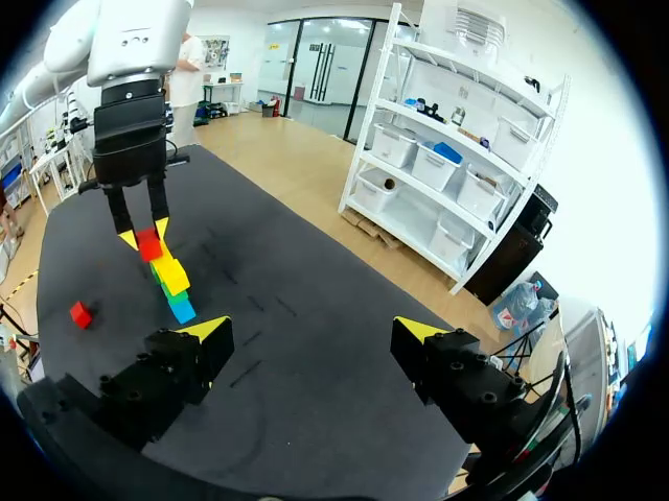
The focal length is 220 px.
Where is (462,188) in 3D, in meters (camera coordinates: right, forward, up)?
(0.849, 1.099, 0.330)

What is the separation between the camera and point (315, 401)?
0.23m

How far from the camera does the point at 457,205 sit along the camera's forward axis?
1139 mm

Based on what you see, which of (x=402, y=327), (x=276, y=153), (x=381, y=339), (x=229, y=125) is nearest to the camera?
(x=402, y=327)

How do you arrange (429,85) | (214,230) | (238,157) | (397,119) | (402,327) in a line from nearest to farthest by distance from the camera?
(402,327) → (214,230) → (429,85) → (397,119) → (238,157)

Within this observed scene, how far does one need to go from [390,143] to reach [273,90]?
3.30 meters

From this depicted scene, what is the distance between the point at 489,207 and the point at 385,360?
1210 mm

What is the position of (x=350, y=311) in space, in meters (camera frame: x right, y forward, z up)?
(0.049, 0.348, -0.112)

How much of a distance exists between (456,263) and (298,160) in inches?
74.01

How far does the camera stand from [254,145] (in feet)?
7.94

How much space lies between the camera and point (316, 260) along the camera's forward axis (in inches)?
16.27

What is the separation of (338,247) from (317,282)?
9.9 cm

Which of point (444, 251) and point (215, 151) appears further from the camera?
point (215, 151)

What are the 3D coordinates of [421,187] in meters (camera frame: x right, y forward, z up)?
(0.626, 1.241, 0.348)

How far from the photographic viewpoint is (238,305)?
1.034 feet

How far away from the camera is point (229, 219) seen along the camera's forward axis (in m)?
0.45

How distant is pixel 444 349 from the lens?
6.7 cm

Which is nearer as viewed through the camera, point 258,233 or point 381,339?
point 381,339

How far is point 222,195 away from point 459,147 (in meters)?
1.57

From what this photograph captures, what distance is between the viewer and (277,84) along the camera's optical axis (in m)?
3.20

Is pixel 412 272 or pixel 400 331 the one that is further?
pixel 412 272

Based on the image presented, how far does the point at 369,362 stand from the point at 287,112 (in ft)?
13.71

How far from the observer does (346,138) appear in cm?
312.7
